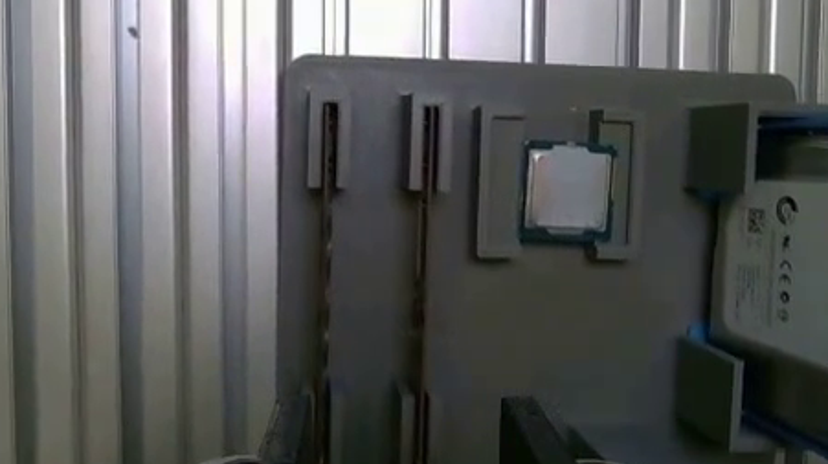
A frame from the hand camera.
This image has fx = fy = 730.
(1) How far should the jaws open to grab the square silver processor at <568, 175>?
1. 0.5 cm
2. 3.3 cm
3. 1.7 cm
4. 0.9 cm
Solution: 2. 3.3 cm
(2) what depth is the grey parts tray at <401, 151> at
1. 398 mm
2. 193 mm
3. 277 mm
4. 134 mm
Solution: 3. 277 mm
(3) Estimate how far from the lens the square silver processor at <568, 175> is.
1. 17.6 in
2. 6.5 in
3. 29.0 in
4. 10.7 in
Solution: 4. 10.7 in
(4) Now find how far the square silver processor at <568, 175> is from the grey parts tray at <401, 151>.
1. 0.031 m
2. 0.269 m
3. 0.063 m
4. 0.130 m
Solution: 3. 0.063 m
